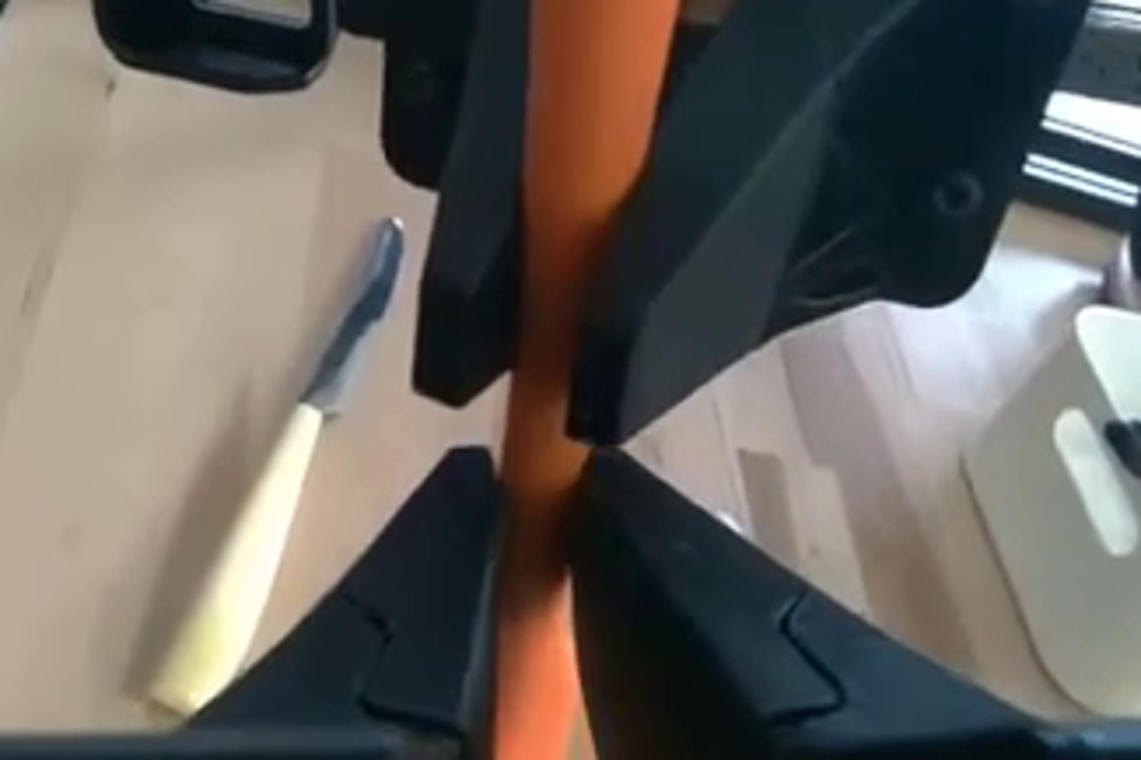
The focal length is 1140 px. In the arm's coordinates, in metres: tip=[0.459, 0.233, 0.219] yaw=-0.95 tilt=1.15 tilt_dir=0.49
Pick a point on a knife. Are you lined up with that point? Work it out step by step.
Knife: pixel (274, 506)
Where the gripper would land if lowered straight down: (545, 487)
Offset right in the picture ≈ -0.002 m
Offset up in the picture ≈ 0.133 m
Picture right, in the arm's axes = (cos(yaw), sin(yaw)) = (cos(-0.95), sin(-0.95)) = (0.582, -0.813)
Picture up, in the arm's axes = (-sin(yaw), cos(yaw)) = (0.813, 0.582)
Move = offset right · picture right + offset up · picture up = -0.002 · (0.582, -0.813) + 0.133 · (0.813, 0.582) = (0.107, 0.079) m
Goal = tip + move = (0.459, 0.233) + (0.107, 0.079) = (0.566, 0.312) m
Distance to move = √(0.107² + 0.079²) = 0.133 m
Lined up (within 0.02 m)? 0.133 ≥ 0.02, so no
